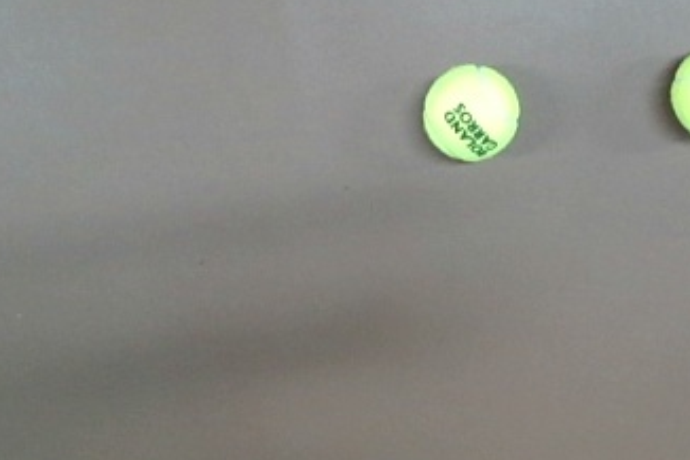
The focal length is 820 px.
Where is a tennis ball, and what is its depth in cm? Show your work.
Position in the image: (470, 115)
Edges: (424, 113), (519, 113)
Apparent size = 519 - 424 = 95 px
Actual size ≈ 6.6 cm
Distance = focal length × actual size / apparent size = 820 × 6.6 / 95 = 57.0 cm
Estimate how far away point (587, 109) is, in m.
0.623
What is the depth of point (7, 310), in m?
0.648
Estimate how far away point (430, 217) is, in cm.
63.8
